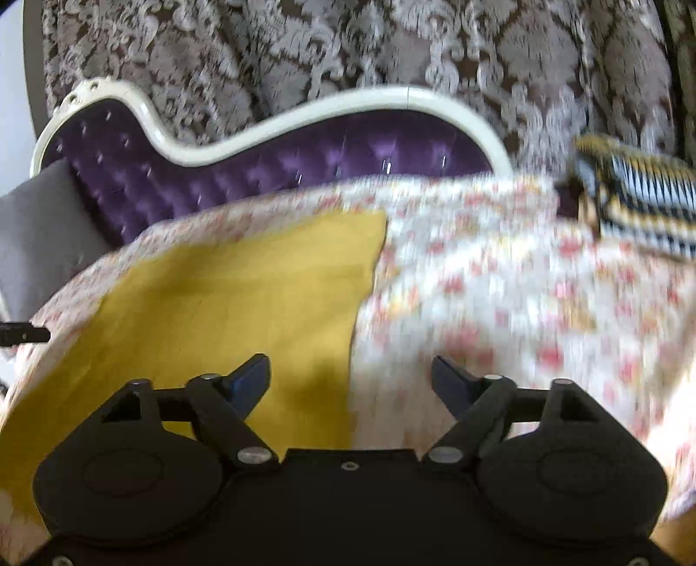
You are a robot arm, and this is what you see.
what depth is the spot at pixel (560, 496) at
Roughly 3.8 centimetres.

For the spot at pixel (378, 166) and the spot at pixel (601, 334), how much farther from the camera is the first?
Roughly 36.2 centimetres.

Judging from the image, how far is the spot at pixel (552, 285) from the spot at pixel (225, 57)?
Roughly 72.8 centimetres.

